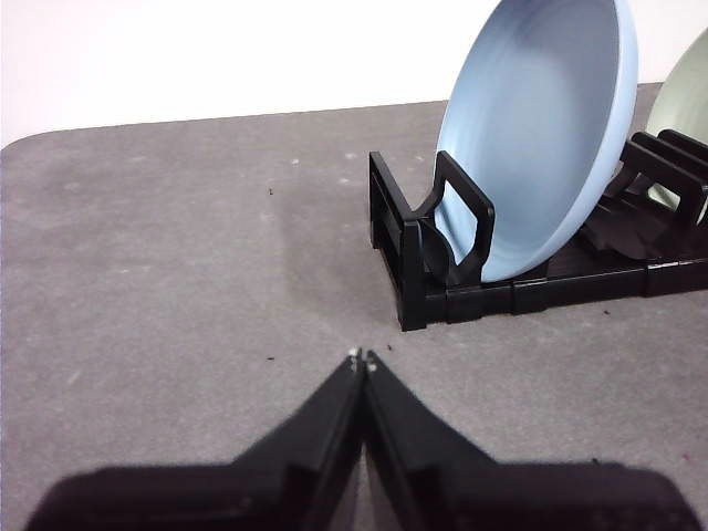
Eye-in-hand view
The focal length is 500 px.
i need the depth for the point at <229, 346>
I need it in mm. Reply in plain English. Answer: From where the picture was taken, the point at <229, 346> is about 311 mm away.
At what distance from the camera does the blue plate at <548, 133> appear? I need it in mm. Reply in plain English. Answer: From the lens, the blue plate at <548, 133> is about 318 mm away.
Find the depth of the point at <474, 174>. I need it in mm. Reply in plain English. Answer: The z-distance from the camera to the point at <474, 174> is 394 mm.
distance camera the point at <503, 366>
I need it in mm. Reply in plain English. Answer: The point at <503, 366> appears at a camera distance of 291 mm.
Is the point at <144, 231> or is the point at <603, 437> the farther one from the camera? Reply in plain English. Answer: Depth comparison of the point at <144, 231> and the point at <603, 437>: the farther is the point at <144, 231>.
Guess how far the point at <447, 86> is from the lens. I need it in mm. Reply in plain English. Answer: The point at <447, 86> is at a depth of 756 mm.
